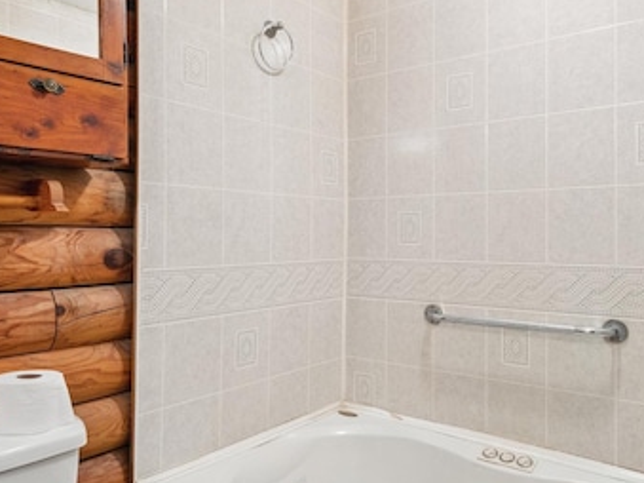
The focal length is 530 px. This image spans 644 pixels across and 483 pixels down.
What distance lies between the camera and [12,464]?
112cm

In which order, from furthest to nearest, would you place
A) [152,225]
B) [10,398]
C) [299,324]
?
[299,324], [152,225], [10,398]

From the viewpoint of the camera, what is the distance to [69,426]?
1.21 metres

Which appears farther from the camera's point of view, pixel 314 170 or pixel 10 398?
pixel 314 170

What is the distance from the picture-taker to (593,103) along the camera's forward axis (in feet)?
5.03

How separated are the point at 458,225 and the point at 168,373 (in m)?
1.07

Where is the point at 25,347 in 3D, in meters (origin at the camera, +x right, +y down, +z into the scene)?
(-0.70, 0.25, 1.36)

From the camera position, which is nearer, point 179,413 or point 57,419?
point 57,419

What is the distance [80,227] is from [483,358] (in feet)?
4.32

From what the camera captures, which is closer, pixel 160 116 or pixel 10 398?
pixel 10 398

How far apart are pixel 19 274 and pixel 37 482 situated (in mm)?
473

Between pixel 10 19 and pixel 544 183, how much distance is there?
1.49 metres

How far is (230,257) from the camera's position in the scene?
1.78m

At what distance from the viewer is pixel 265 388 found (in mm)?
1901

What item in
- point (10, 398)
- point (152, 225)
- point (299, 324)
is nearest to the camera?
point (10, 398)

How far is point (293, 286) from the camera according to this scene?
1.99 m

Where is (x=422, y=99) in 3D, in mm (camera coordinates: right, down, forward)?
(390, -538, 1946)

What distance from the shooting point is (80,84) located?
1324 millimetres

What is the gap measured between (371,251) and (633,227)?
97 centimetres

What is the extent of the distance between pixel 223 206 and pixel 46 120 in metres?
0.60

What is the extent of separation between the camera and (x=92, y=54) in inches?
53.4

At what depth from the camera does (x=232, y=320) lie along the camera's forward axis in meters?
1.79

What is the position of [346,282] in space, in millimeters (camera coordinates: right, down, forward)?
(115, 167, 2192)
